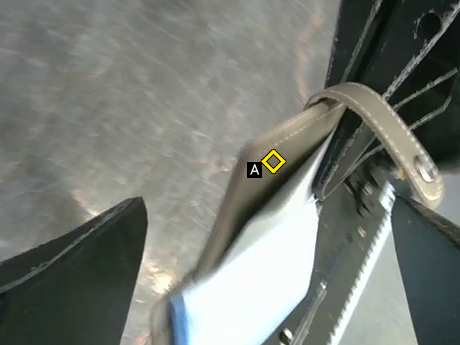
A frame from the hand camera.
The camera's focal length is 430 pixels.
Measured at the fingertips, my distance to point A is 0.9 inches.
